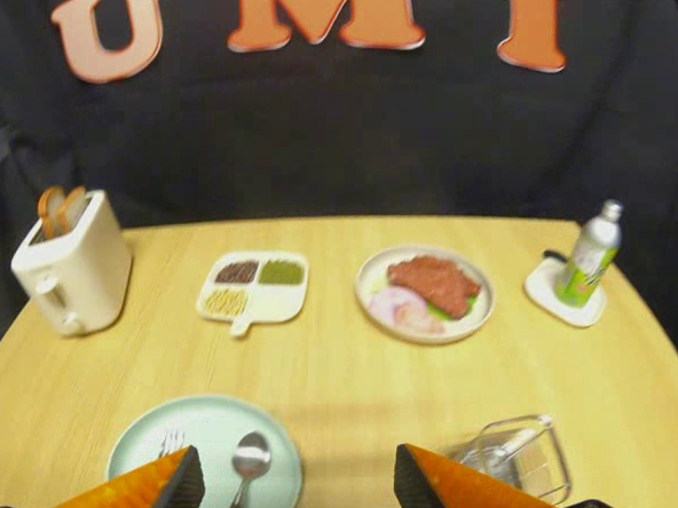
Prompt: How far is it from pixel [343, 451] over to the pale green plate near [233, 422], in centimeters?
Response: 12.0

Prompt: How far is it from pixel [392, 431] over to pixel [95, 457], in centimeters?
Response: 32.8

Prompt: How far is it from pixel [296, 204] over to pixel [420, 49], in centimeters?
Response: 45.3

